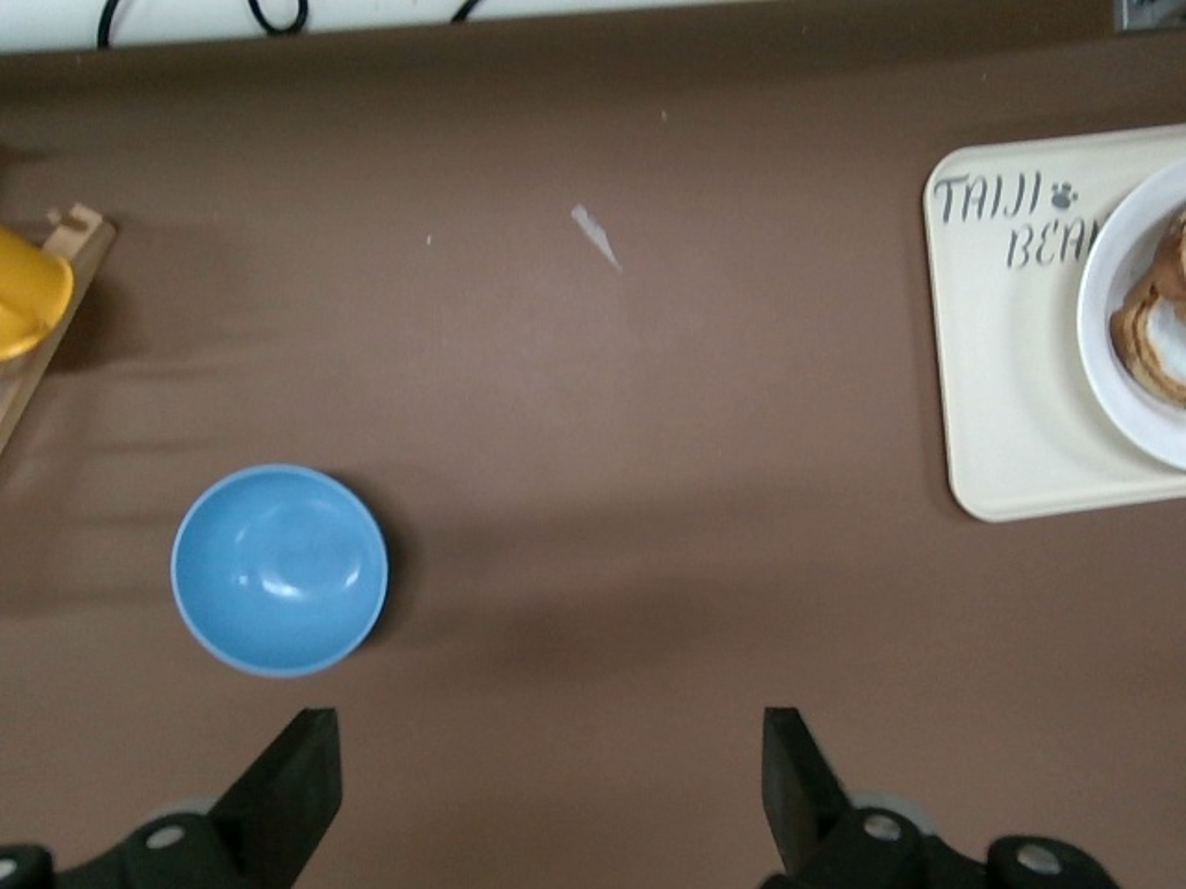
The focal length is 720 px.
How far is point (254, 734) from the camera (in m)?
0.505
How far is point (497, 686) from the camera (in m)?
0.511
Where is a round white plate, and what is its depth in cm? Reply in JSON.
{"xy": [1151, 425], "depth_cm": 51.6}
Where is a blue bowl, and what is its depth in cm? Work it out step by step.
Position in the image: (278, 550)
Endpoints: (205, 495), (354, 645)
Apparent size = sqrt((354 - 205)^2 + (645 - 495)^2) = 211 px
Real size: about 13.2 cm
Depth = focal length * real size / apparent size = 720 * 13.2 / 211 = 45.0 cm
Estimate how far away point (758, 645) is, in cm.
51.8
